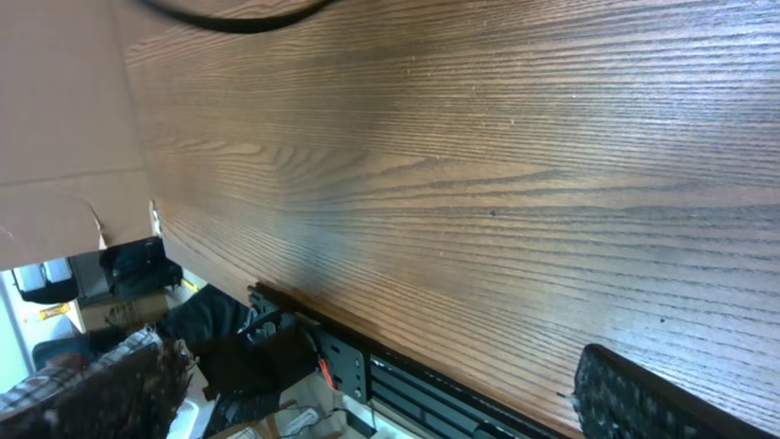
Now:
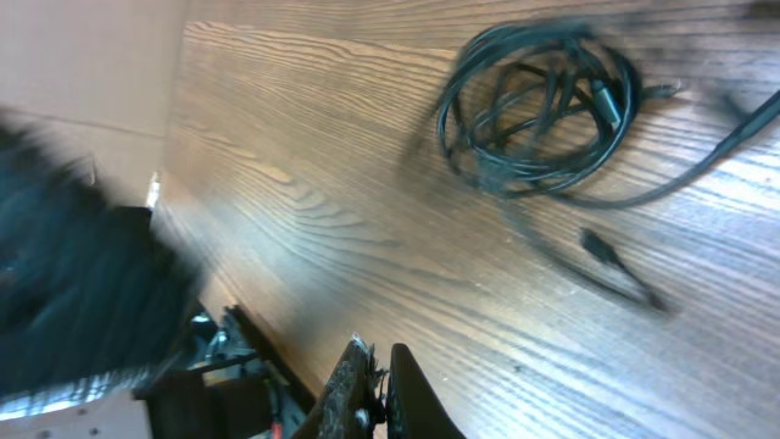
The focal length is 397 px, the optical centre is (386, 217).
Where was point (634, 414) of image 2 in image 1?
[592, 201]
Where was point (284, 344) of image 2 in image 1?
[307, 294]
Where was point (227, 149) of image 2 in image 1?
[199, 148]
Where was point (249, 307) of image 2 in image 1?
[268, 279]
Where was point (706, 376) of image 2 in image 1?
[635, 138]
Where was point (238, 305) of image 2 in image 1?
[259, 281]
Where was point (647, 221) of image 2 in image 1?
[548, 27]
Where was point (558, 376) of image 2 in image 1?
[525, 201]
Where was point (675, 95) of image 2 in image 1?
out of view
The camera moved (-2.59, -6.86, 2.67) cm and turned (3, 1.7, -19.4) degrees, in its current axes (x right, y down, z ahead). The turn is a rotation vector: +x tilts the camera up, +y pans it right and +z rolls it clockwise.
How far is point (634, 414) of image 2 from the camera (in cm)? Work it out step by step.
Match in image 1: (592, 201)
Lens distortion: small
Without the rotation = (592, 201) rotated by (-3, -1.7, 19.4) degrees = (568, 288)
Parallax in y = 288 - 414 = -126 px
Pixels from centre = 288 - 217 = 71 px
Depth = (focal length * move down - pixels from centre * move ahead) / parallax = (397 * (-6.86) - 71 * 2.67) / (-126) = (-2723.42 - 189.57) / (-126) = -2912.99 / (-126) = 23.1 cm
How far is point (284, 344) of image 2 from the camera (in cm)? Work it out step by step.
Match in image 1: (307, 294)
Lens distortion: small
Without the rotation = (307, 294) rotated by (-3, -1.7, 19.4) degrees = (269, 283)
Parallax in y = 283 - 344 = -61 px
Pixels from centre = 283 - 217 = 66 px
Depth = (focal length * move down - pixels from centre * move ahead) / parallax = (397 * (-6.86) - 66 * 2.67) / (-61) = (-2723.42 - 176.22) / (-61) = -2899.64 / (-61) = 47.5 cm
